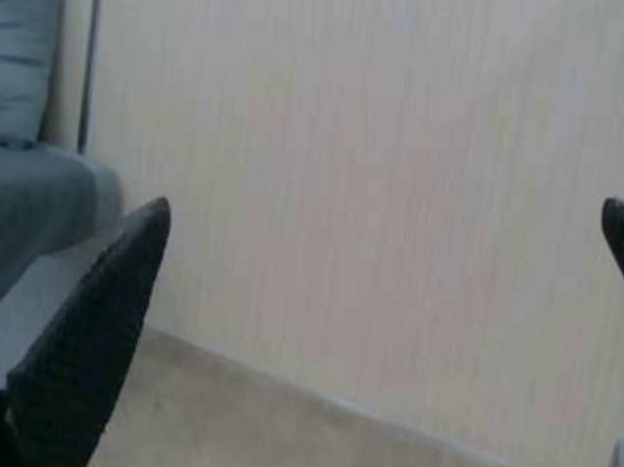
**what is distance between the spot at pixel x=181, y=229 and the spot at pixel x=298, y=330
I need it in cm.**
~33.6 cm

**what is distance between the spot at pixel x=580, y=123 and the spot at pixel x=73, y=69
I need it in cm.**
~115.5 cm

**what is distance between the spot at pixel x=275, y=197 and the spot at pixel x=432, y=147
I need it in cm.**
~35.6 cm

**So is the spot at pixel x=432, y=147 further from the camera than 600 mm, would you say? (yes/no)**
Yes

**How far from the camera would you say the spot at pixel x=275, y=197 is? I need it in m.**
It's roughly 1.109 m from the lens.

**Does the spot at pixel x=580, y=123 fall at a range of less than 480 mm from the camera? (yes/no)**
No

